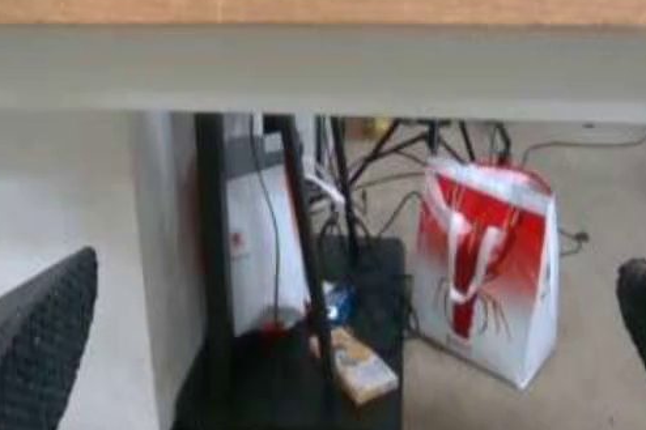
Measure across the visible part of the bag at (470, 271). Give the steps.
Physical size ≈ 31.1 cm
Endpoints: (415, 266), (557, 280)
Size in pixels = √((557 − 415)² + (280 − 266)²) = 143 px
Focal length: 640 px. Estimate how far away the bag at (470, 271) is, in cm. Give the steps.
Depth = focal length × physical size ÷ size in pixels = 640 × 31.1 ÷ 143 = 139.2 cm
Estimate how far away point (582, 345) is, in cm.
143.1
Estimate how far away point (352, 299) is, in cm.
146.3
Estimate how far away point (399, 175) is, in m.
2.25
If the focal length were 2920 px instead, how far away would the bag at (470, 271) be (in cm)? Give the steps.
Depth = focal length × physical size ÷ size in pixels = 2920 × 31.1 ÷ 143 = 635.0 cm
